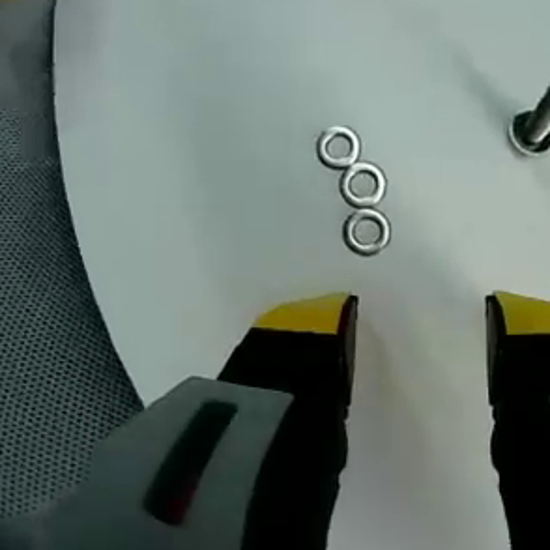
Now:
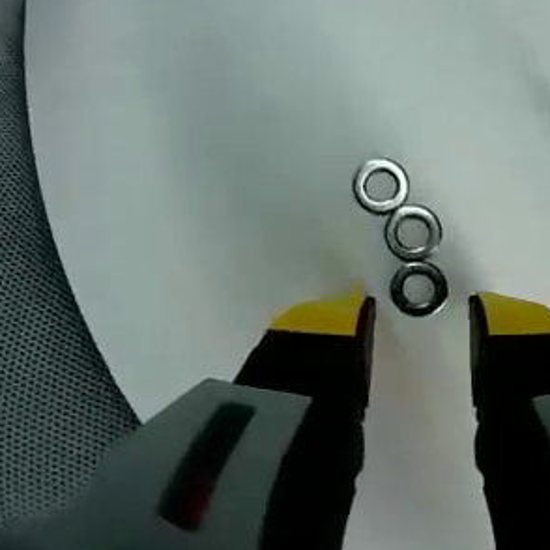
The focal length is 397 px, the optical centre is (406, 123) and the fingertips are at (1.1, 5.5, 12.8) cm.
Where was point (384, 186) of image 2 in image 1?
[340, 147]
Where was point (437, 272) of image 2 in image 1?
[384, 219]
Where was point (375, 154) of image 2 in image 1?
[336, 124]
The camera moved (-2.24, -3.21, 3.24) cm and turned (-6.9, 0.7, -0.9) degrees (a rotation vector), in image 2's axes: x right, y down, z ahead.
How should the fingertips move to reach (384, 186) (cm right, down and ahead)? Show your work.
Match in image 1: (340, 147)
Lens distortion: small
Without the rotation = (340, 147) rotated by (6.9, -0.7, 0.9) degrees = (335, 98)
Shift in y = 98 − 186 = -88 px
Pixels from centre = 98 − 123 = -25 px
Depth = (focal length × move down − pixels from centre × move ahead) / shift = (397 × (-3.21) − (-25) × 3.24) / (-88) = (-1274.37 − (-81)) / (-88) = -1193.37 / (-88) = 13.6 cm
Right of the camera = (x − centre x) × depth / focal length = (384 − 406) × 13.6 / 397 = -0.8 cm
Down from the camera = (y − centre y) × depth / focal length = (186 − 123) × 13.6 / 397 = 2.2 cm
From the fingertips = (right, down, depth) − fingertips = (-0.8, 2.2, 13.6) − (1.1, 5.5, 12.8) = (-1.9, -3.3, 0.8) cm
Between the fingers? no
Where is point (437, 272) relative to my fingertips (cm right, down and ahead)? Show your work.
Match in image 1: (384, 219)
Lens distortion: small
Without the rotation = (384, 219) rotated by (6.9, -0.7, 0.9) degrees = (379, 169)
Shift in y = 169 − 272 = -103 px
Pixels from centre = 169 − 123 = 46 px
Depth = (focal length × move down − pixels from centre × move ahead) / shift = (397 × (-3.21) − 46 × 3.24) / (-103) = (-1274.37 − 149.04) / (-103) = -1423.41 / (-103) = 13.8 cm
Right of the camera ≈ 1.1 cm
Down from the camera ≈ 5.5 cm
From the fingertips = (right, down, depth) − fingertips = (1.1, 5.5, 13.8) − (1.1, 5.5, 12.8) = (0.0, 0.0, 1.0) cm
Between the fingers? maybe
